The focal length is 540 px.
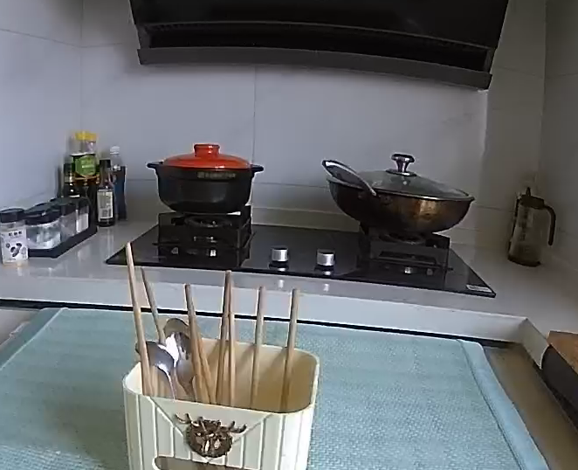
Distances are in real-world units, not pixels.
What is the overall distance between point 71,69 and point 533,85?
1.247 meters

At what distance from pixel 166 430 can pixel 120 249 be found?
76.7 cm

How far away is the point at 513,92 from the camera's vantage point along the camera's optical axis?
137.7 cm

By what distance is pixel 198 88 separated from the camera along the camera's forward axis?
141.8 centimetres

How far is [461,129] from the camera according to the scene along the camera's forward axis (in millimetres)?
1408

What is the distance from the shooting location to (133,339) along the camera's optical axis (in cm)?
80.9

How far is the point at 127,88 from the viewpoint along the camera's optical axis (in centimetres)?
141.9

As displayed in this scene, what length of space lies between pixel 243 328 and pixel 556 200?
2.942ft

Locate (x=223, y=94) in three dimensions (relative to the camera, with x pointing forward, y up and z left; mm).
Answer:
(1418, 385, 164)

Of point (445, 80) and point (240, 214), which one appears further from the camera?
point (445, 80)

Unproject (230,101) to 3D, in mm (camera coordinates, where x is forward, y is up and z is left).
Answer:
(1424, 365, 146)

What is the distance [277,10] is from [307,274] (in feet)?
2.165

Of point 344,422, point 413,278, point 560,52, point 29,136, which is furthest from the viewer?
point 560,52

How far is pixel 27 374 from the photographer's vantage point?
2.202 ft

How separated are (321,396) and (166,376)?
0.263 meters

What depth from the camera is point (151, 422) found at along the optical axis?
41.3 centimetres

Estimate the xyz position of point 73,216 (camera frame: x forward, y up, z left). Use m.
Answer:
(1.166, 0.058, 0.486)

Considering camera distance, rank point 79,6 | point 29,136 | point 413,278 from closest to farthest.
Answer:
point 413,278
point 29,136
point 79,6

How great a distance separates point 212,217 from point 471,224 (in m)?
0.727

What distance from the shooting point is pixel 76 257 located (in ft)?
3.448

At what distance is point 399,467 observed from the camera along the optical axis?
53.9 cm

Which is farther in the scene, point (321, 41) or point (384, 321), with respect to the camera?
point (321, 41)
